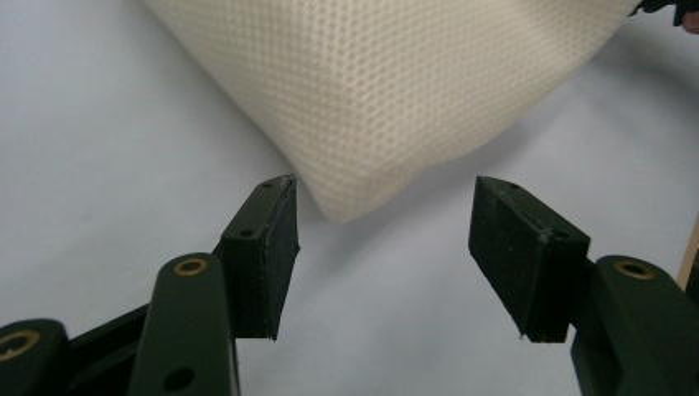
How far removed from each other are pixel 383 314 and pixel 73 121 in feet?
0.580

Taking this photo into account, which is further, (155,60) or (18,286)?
(155,60)

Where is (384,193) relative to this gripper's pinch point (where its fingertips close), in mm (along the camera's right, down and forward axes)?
(6, -4, 50)

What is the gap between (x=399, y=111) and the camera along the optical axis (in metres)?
0.152

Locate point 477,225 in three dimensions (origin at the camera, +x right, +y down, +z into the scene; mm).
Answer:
(36, 7, 100)

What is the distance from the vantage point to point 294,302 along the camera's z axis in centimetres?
16.7

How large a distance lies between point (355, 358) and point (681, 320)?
0.132 metres

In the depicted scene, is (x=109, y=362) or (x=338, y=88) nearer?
(x=109, y=362)

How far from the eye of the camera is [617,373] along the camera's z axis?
0.060 m

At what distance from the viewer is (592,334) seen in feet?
0.220

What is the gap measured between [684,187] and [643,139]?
45 mm

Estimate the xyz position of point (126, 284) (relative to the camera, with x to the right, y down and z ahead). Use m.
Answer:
(-0.095, 0.037, 0.151)

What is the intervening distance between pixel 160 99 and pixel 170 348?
0.170 metres

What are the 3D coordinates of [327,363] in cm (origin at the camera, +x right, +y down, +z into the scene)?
(-1.0, 7.5, 16.1)

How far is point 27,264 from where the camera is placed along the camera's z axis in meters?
0.145

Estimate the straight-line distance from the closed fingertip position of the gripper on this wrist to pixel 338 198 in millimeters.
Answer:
46

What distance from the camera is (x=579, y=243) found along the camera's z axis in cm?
7.0

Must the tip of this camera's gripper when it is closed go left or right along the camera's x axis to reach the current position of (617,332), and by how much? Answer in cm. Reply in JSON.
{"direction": "right", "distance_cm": 3.4}

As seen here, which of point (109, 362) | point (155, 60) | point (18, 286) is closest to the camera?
point (109, 362)

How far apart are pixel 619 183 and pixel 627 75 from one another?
11.6cm

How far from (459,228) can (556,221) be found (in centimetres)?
13.0

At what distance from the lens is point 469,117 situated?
167 mm

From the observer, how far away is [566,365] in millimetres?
190

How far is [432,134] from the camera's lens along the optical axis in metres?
0.158

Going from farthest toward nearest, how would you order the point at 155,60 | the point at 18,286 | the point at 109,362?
the point at 155,60 > the point at 18,286 > the point at 109,362

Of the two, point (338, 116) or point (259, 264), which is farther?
point (338, 116)

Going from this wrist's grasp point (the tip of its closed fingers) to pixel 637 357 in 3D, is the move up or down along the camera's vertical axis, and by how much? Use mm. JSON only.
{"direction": "down", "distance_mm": 21}
